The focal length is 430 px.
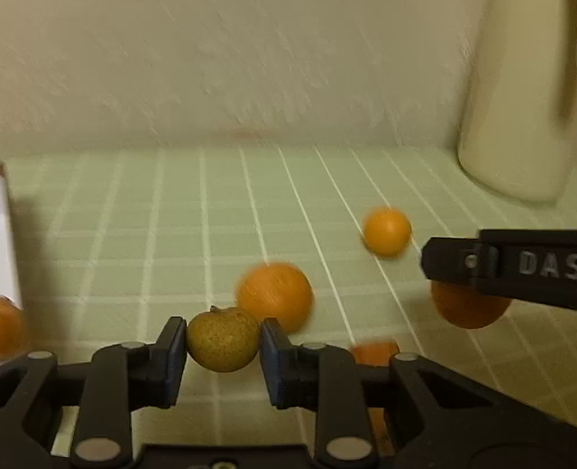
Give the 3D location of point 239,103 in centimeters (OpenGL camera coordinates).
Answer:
(-4.7, 13.2, -41.5)

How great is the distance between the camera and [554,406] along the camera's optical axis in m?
0.192

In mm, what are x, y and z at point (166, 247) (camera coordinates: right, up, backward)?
(-81, -9, -277)

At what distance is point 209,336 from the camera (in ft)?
0.452

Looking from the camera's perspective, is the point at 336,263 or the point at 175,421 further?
the point at 336,263

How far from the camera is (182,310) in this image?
0.231 metres

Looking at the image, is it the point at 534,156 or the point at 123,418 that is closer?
the point at 123,418

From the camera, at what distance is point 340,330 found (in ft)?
0.760

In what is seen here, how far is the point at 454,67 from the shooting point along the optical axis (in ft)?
1.424

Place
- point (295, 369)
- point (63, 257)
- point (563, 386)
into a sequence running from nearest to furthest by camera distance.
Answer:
point (295, 369) < point (563, 386) < point (63, 257)

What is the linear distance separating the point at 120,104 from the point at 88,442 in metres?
0.391

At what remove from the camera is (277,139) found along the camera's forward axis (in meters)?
0.445

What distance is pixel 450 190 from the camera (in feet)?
1.270

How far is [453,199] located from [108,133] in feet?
1.131

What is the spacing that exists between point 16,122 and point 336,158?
0.333 m

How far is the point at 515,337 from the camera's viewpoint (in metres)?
0.236

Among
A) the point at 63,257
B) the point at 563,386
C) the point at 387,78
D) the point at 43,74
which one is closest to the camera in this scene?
the point at 563,386

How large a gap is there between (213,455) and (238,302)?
0.506 feet

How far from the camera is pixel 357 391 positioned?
3.29 inches

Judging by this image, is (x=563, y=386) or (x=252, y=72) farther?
(x=252, y=72)

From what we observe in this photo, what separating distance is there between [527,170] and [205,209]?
11.92 inches

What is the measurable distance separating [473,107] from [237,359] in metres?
0.376

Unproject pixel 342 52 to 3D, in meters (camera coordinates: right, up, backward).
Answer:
(0.059, 0.183, -0.404)
